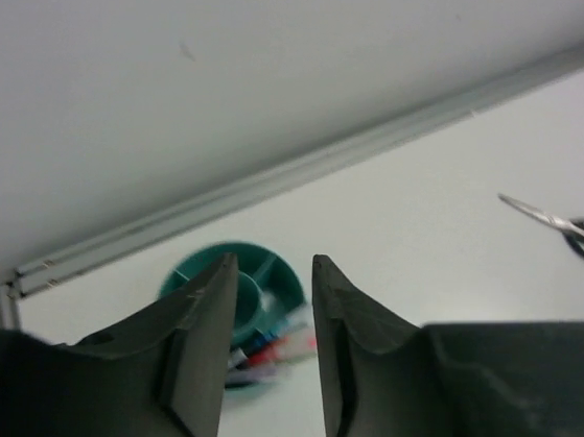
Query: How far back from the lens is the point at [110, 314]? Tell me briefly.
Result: The estimated depth of the point at [110, 314] from the camera is 48.2 centimetres.
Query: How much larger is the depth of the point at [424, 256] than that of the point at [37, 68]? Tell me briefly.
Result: The depth of the point at [424, 256] exceeds that of the point at [37, 68] by 16.6 centimetres.
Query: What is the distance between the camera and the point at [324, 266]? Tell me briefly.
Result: Seen from the camera, the point at [324, 266] lies at a depth of 12.7 centimetres.
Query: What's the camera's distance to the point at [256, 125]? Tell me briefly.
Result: From where the picture was taken, the point at [256, 125] is about 56.1 centimetres away.
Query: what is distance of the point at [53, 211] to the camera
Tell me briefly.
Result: The estimated depth of the point at [53, 211] from the camera is 50.7 centimetres.
